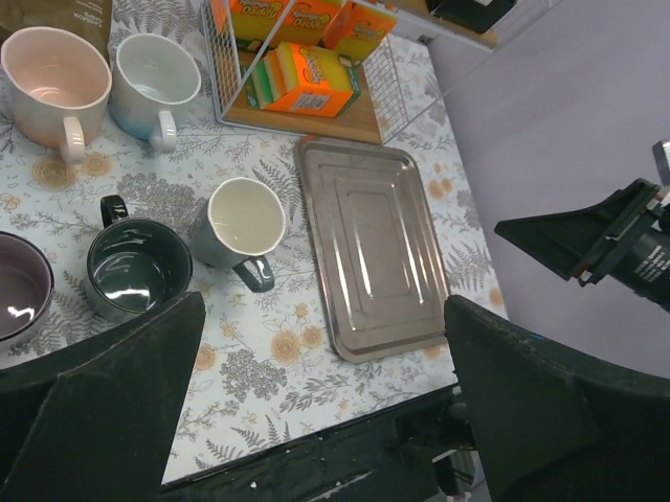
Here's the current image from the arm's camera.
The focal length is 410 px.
Operator: Please say if the purple mug at [26, 274] is on the left or right of the tool. Answer in a sentence.
Robot: That's left.
Operator: Tell me if the dark green mug at [138, 264] is further right than the fingers.
Robot: nope
Operator: In the approach direction, what's the distance between the fingertips and the handle at [259, 287] (mm)? No need to be exact. Tell me briefly.
Robot: Approximately 170 millimeters.
Operator: How far to the left or right of where the gripper is pointing is the handle at [259, 287] (mm)? No need to be exact. Answer in a sentence.
Robot: That's 71 millimeters left.
Operator: Given the gripper's current pointing direction, how far ahead of the fingertips is the dark green mug at [138, 264] (mm)? No need to be exact. Tell me briefly.
Robot: Approximately 192 millimeters.
